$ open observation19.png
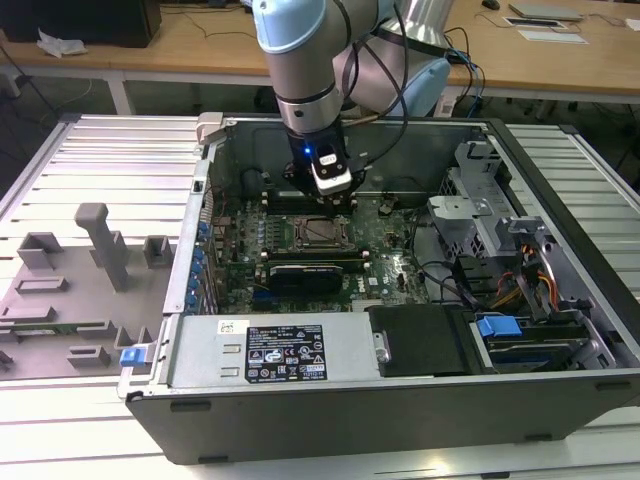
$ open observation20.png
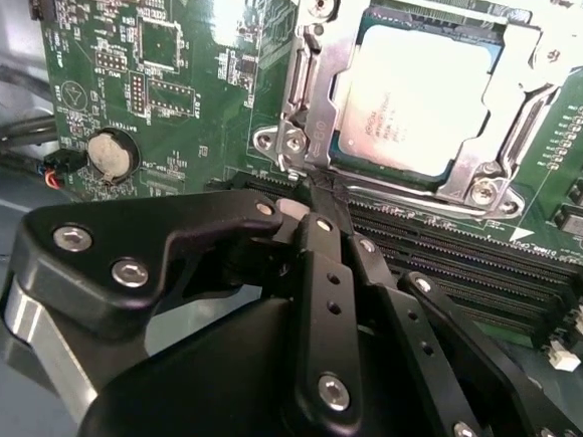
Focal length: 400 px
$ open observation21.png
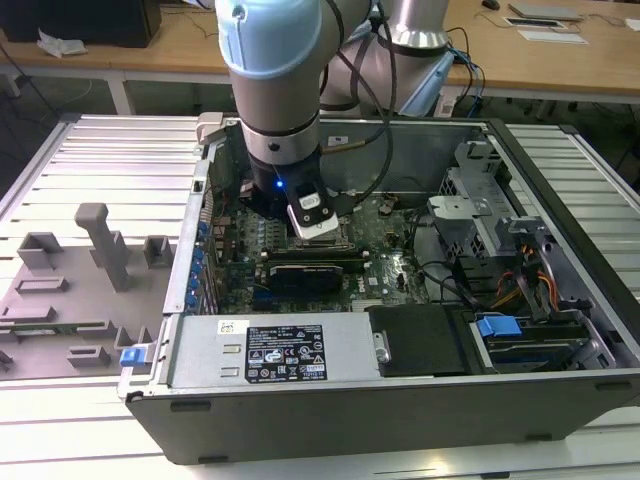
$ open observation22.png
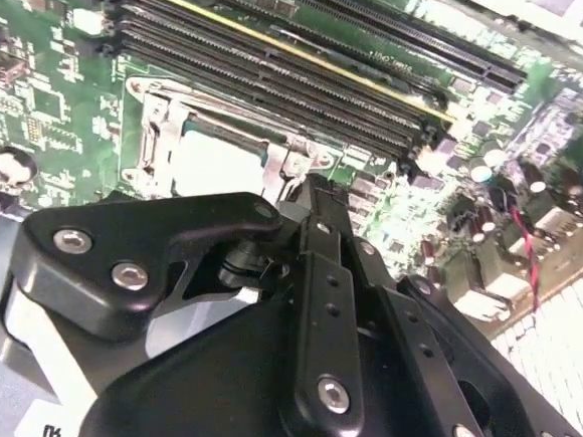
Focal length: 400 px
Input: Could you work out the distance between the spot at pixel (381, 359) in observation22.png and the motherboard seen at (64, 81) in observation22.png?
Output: around 191 mm
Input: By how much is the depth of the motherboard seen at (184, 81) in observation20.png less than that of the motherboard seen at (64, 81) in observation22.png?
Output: 38 mm
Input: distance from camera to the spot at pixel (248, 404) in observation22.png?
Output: around 62 mm
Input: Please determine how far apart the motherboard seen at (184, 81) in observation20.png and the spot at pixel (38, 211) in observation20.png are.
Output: around 95 mm
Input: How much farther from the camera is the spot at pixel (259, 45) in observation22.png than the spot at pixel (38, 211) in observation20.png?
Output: 89 mm
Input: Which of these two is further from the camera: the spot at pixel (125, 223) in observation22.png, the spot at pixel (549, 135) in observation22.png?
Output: the spot at pixel (549, 135) in observation22.png
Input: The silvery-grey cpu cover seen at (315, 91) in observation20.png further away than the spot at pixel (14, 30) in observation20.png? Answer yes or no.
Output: no
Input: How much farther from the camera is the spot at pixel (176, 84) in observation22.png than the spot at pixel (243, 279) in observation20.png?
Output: 70 mm
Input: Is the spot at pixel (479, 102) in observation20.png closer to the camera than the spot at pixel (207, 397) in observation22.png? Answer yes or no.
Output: no
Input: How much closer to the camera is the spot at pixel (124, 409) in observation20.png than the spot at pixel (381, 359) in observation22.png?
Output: 32 mm
